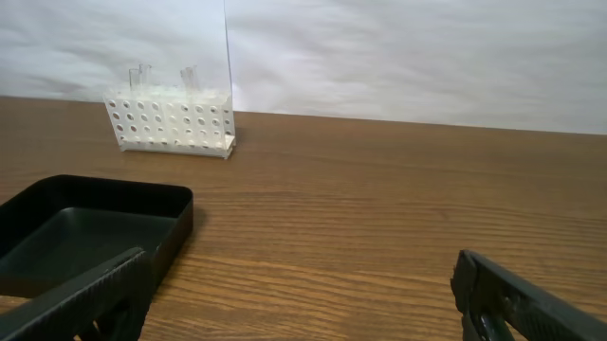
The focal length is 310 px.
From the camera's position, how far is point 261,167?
1.525ft

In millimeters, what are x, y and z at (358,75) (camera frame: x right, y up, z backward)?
(105, 184, -580)

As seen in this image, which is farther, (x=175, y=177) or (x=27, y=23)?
(x=27, y=23)

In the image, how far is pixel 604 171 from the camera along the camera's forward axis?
48.1 cm

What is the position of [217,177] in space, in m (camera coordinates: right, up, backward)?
(-0.120, -0.006, -0.441)

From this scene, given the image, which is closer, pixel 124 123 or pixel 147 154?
pixel 124 123

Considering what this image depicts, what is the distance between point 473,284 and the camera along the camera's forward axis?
87 mm

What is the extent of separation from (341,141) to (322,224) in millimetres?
217

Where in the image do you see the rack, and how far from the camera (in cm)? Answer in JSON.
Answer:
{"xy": [171, 123], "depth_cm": 45.4}

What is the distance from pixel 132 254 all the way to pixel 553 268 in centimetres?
39.0

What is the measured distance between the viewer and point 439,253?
0.330 m

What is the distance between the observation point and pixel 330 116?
63.0cm

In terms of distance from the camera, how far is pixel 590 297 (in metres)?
0.289

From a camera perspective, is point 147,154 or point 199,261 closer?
point 199,261

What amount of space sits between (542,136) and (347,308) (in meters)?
0.545

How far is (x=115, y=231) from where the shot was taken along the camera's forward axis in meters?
0.344

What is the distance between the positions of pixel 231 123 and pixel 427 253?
0.320m

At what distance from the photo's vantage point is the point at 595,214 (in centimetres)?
39.3
